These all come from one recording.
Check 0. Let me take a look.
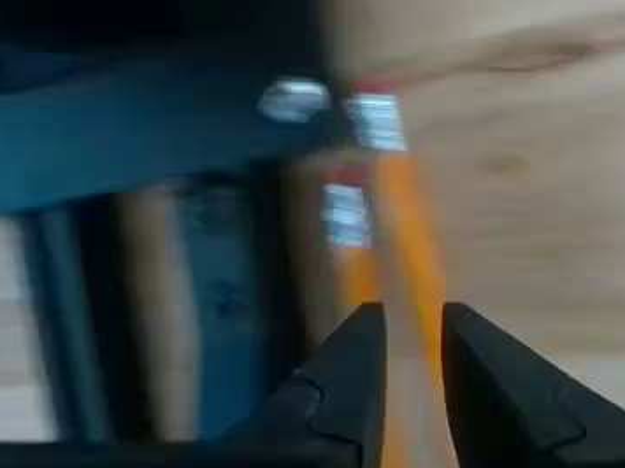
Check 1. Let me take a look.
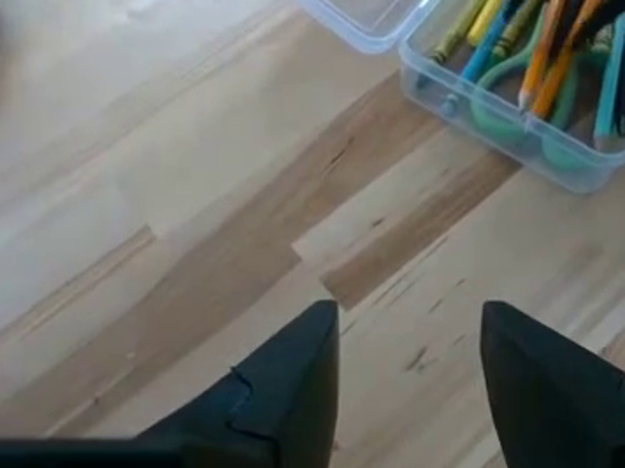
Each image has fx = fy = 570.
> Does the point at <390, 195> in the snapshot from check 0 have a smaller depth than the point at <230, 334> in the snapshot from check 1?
Yes
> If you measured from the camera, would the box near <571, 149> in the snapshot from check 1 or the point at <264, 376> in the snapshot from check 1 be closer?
The point at <264, 376> in the snapshot from check 1
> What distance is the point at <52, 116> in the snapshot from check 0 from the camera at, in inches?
6.6 inches
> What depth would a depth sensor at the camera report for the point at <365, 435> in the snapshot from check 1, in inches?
10.3 inches
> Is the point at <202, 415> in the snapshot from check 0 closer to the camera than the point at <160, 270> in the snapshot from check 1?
Yes
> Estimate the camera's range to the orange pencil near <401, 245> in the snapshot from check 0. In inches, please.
6.3 inches
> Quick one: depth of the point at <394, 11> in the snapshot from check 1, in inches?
13.5 inches
